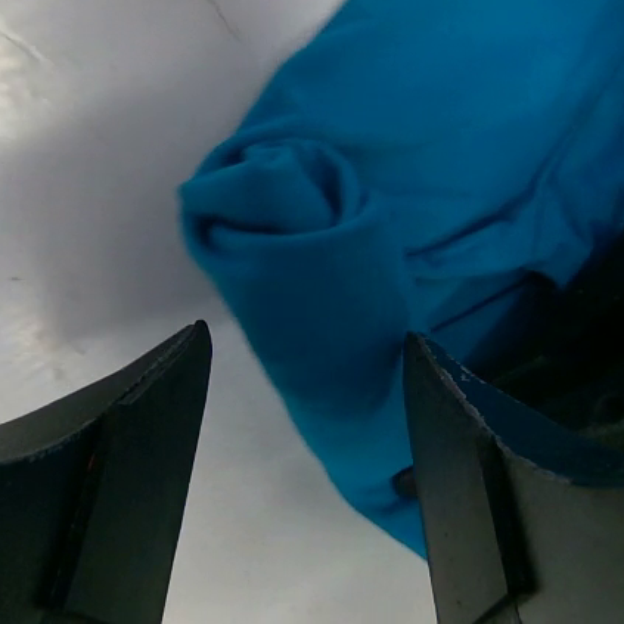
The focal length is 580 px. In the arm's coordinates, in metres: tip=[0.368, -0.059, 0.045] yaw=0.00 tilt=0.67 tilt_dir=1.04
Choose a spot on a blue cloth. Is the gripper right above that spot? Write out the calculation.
Blue cloth: at (469, 130)
Spot straight below the gripper: (300, 336)
Error right in the image ≈ 0.067 m
Error up in the image ≈ 0.050 m
Image right, in the arm's axes = (cos(yaw), sin(yaw)) = (cos(0.00), sin(0.00)) = (1.000, 0.000)
Image up, in the arm's axes = (-sin(yaw), cos(yaw)) = (0.000, 1.000)
Move = error right × image right + error up × image up = 0.067 × (1.000, 0.000) + 0.050 × (0.000, 1.000) = (0.067, 0.050) m
New position = tip + move = (0.368, -0.059) + (0.067, 0.050) = (0.435, -0.009) m
Length of the move = √(0.067² + 0.050²) = 0.084 m
Lined up (within 0.02 m)? 0.084 ≥ 0.02, so no
